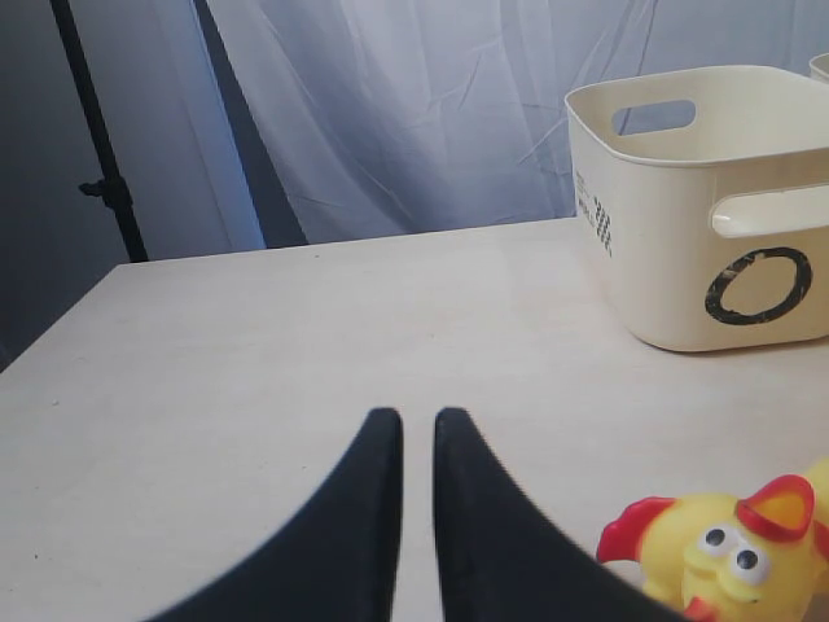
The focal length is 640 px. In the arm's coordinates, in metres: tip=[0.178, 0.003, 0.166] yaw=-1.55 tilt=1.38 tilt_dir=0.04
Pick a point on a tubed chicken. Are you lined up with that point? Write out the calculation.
Tubed chicken: pixel (723, 557)
Where the gripper would land, going straight down: below the image
Gap right in the image ~ 0.096 m
Gap up in the image ~ 0.061 m
Image right, in the arm's axes = (cos(yaw), sin(yaw)) = (cos(-1.55), sin(-1.55)) = (0.021, -1.000)
Image up, in the arm's axes = (-sin(yaw), cos(yaw)) = (1.000, 0.021)
Move = gap right * image right + gap up * image up = 0.096 * (0.021, -1.000) + 0.061 * (1.000, 0.021) = (0.063, -0.095) m
Target = tip + move = (0.178, 0.003) + (0.063, -0.095) = (0.241, -0.092) m
Length of the move = sqrt(0.063**2 + (-0.095)**2) = 0.114 m
Lined up (within 0.02 m)? 0.114 >= 0.02, so no
